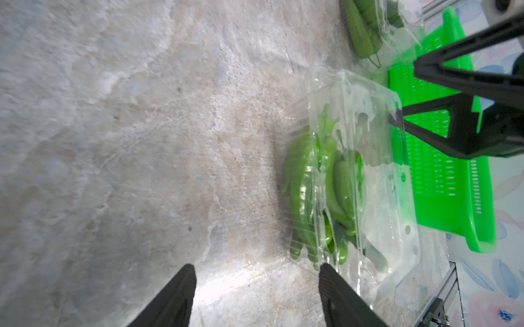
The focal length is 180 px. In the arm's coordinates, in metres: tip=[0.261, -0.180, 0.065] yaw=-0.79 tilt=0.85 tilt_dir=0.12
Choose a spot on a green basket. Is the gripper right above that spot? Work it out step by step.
Green basket: at (452, 183)
Spot straight below the gripper: (219, 249)
Gap right in the picture ≈ 0.301 m
Gap up in the picture ≈ 0.054 m
Picture right, in the arm's axes = (cos(yaw), sin(yaw)) = (cos(-0.79), sin(-0.79)) = (0.704, -0.710)
Picture up, in the arm's axes = (-sin(yaw), cos(yaw)) = (0.710, 0.704)
Move = gap right · picture right + gap up · picture up = 0.301 · (0.704, -0.710) + 0.054 · (0.710, 0.704) = (0.250, -0.176) m
New position = tip + move = (0.261, -0.180) + (0.250, -0.176) = (0.511, -0.356) m
Distance to move = √(0.250² + (-0.176)²) = 0.306 m
Lined up (within 0.02 m)? 0.306 ≥ 0.02, so no
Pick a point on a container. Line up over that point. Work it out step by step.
Container: at (384, 26)
Spot straight below the gripper: (219, 249)
Gap right in the picture ≈ 0.221 m
Gap up in the picture ≈ 0.261 m
Picture right, in the arm's axes = (cos(yaw), sin(yaw)) = (cos(-0.79), sin(-0.79)) = (0.704, -0.710)
Picture up, in the arm's axes = (-sin(yaw), cos(yaw)) = (0.710, 0.704)
Move = gap right · picture right + gap up · picture up = 0.221 · (0.704, -0.710) + 0.261 · (0.710, 0.704) = (0.341, 0.027) m
New position = tip + move = (0.261, -0.180) + (0.341, 0.027) = (0.602, -0.153) m
Distance to move = √(0.341² + 0.027²) = 0.342 m
Lined up before moving (within 0.02 m)? 0.342 ≥ 0.02, so no
